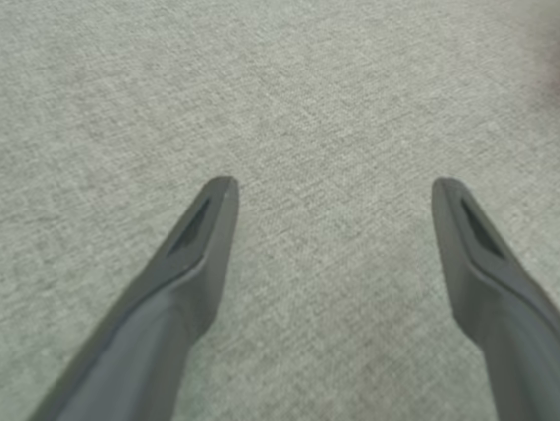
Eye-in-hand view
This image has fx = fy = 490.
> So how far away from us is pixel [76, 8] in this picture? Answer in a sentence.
Pixel [76, 8] appears at a camera distance of 0.178 meters.
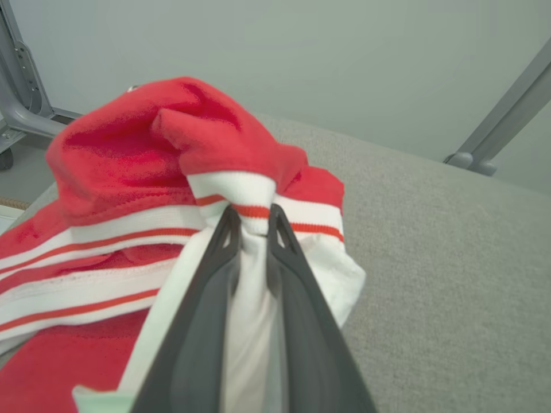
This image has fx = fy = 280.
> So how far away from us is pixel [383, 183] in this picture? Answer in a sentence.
Pixel [383, 183] appears at a camera distance of 0.256 meters.
